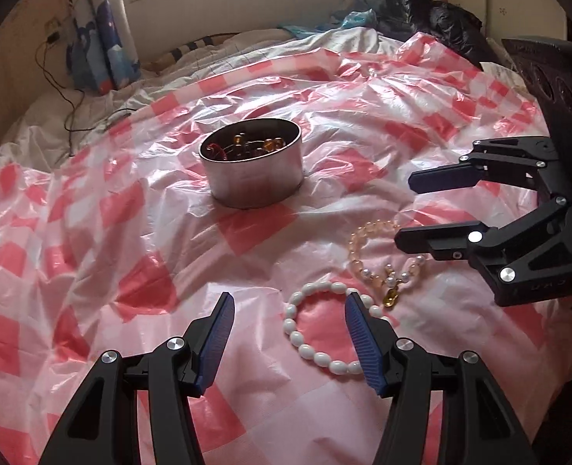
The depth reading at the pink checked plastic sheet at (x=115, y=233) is 0.188 m.
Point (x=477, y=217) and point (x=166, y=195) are 0.293 m apart.
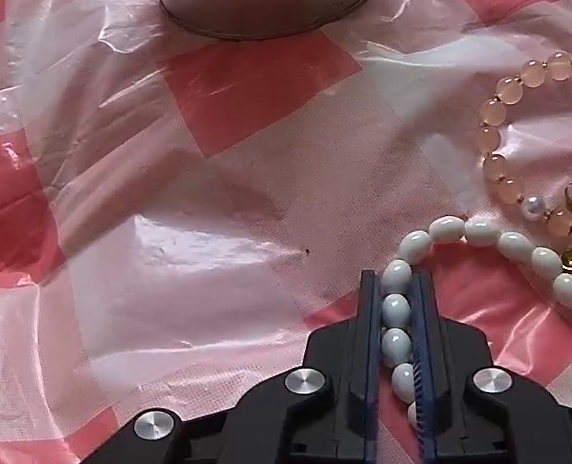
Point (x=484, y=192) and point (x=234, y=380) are 0.087 m apart.
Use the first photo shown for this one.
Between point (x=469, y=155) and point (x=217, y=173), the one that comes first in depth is point (x=469, y=155).
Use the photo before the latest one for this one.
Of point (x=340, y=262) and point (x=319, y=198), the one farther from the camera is point (x=319, y=198).
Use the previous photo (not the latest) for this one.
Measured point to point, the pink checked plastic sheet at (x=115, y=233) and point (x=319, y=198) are 0.195 m apart.
